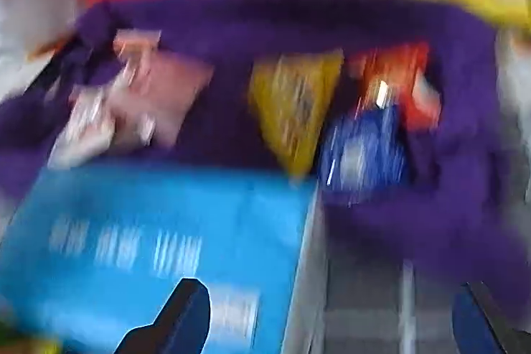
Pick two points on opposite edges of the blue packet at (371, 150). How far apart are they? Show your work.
True size ≈ 4.5 cm
Endpoints: (320, 157), (401, 146)
Apparent size = sqrt((401 - 320)^2 + (157 - 146)^2) = 82 px
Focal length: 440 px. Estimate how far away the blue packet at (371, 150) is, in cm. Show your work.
Distance from the camera = focal length * true size / apparent size = 440 * 4.5 / 82 = 24.1 cm
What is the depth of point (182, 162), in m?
0.263
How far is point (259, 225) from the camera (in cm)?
17.0
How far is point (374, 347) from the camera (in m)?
0.192
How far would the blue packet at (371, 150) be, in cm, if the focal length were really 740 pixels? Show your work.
Distance from the camera = focal length * true size / apparent size = 740 * 4.5 / 82 = 40.6 cm
